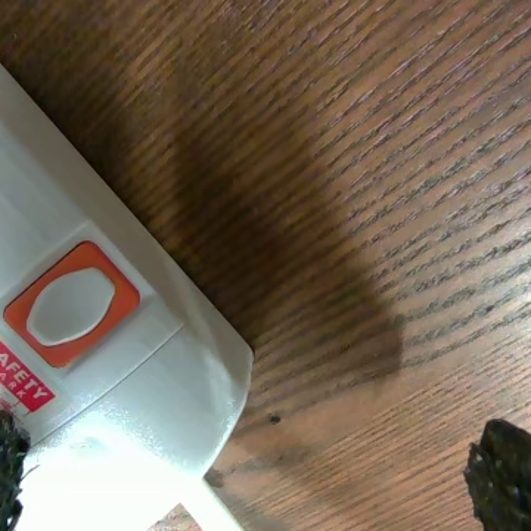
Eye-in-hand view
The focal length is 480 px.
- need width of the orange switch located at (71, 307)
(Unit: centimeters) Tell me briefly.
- To grasp the orange switch located at (71, 307), the gripper must open about 1.6 cm.
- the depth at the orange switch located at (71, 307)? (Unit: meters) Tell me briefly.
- The camera is separated from the orange switch located at (71, 307) by 0.093 m.
